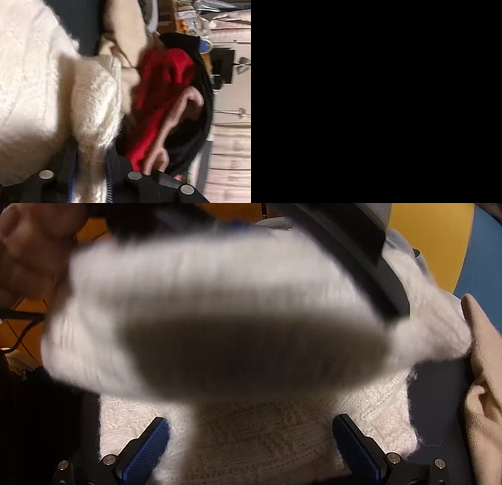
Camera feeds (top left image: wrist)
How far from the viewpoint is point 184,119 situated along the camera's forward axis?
35.0cm

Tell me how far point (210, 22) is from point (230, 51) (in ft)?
3.077

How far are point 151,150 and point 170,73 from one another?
0.498 ft

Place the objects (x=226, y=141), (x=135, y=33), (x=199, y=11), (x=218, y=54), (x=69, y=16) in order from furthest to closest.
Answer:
(x=226, y=141) > (x=218, y=54) > (x=199, y=11) > (x=135, y=33) > (x=69, y=16)

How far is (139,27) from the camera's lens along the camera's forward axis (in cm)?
32.8

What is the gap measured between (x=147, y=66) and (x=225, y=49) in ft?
7.165

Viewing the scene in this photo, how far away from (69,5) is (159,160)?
32.7 cm

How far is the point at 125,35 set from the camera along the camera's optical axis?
0.291 metres

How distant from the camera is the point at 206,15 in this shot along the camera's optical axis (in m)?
1.307

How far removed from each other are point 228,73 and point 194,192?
2.705m

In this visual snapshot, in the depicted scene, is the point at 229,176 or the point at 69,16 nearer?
the point at 69,16

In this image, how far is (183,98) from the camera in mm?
315

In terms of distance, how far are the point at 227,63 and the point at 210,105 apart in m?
2.282

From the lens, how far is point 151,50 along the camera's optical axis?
14.25 inches

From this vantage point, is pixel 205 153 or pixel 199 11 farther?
pixel 205 153

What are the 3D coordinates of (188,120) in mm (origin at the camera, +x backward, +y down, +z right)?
(-348, 39, 134)

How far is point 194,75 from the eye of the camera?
34.4 centimetres

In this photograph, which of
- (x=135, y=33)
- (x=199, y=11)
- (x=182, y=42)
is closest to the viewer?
(x=135, y=33)

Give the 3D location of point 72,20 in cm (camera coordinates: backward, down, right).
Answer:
(-20.9, -11.1, -6.8)

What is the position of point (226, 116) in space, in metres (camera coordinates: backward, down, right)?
(-2.644, 0.268, 1.761)

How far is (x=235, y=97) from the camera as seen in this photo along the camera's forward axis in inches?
99.86

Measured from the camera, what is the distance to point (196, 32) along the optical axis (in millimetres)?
1302
